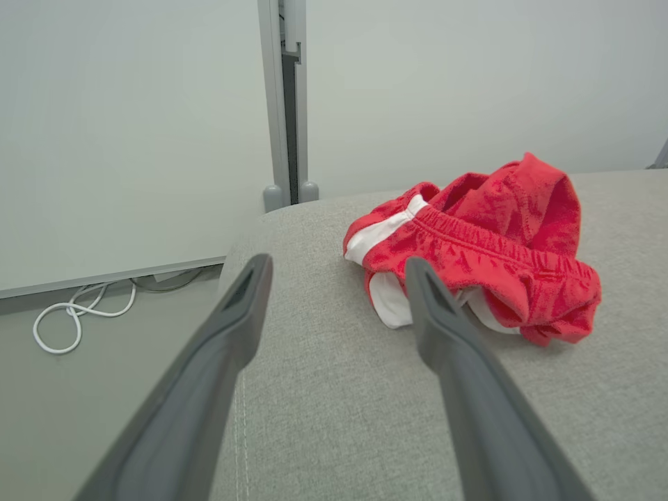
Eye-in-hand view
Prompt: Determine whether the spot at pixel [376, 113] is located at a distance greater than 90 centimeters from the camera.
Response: no

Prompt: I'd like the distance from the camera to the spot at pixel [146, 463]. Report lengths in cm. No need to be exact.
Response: 5

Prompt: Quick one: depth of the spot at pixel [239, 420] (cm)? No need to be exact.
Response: 22

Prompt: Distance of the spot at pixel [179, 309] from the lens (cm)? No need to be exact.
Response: 76

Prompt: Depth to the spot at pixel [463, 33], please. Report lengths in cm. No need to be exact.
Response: 62

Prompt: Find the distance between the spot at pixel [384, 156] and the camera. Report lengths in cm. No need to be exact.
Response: 74

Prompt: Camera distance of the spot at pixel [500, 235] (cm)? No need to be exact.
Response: 20

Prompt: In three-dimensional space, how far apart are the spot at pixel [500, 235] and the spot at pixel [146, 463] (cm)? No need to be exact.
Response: 20

